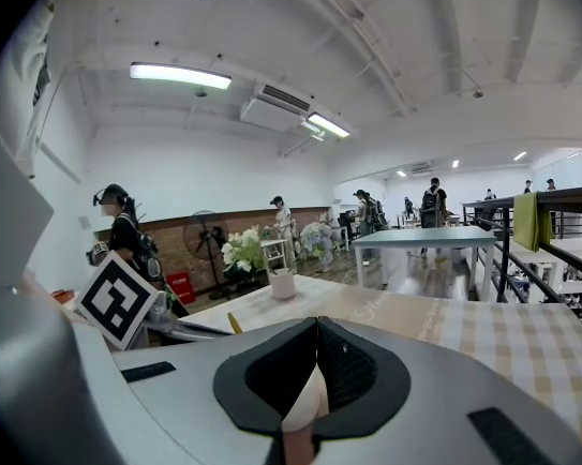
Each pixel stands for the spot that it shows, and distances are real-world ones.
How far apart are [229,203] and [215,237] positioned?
2.339 feet

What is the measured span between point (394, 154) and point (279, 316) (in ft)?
10.245

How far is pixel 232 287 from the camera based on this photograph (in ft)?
6.624

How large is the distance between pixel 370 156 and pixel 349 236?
168.3cm

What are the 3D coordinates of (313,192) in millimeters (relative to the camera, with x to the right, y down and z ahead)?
(445, -822, 3224)

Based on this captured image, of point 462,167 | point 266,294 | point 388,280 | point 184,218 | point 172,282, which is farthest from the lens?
point 462,167

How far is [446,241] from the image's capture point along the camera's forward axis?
63.3 cm

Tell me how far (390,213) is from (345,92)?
2.907 m

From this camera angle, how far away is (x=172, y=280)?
5.482 ft

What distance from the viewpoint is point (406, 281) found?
1.272 metres

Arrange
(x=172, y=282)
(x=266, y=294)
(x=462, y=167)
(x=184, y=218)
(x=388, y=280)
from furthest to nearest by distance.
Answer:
(x=462, y=167)
(x=184, y=218)
(x=172, y=282)
(x=388, y=280)
(x=266, y=294)

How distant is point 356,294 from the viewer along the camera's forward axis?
0.341 metres

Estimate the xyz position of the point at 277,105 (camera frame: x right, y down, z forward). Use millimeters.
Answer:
(-192, -1339, 1491)

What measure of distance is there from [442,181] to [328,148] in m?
2.838

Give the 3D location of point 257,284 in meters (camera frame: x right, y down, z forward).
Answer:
(-0.425, 0.643, 1.980)

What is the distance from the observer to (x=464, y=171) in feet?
7.333

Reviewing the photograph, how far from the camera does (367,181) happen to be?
3.538 meters

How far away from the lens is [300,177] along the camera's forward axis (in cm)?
301.8

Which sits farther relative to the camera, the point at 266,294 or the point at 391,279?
the point at 391,279

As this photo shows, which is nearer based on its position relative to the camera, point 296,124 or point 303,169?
point 296,124

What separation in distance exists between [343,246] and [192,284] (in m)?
2.912

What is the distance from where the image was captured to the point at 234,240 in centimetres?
42.9

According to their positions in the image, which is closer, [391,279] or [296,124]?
[391,279]
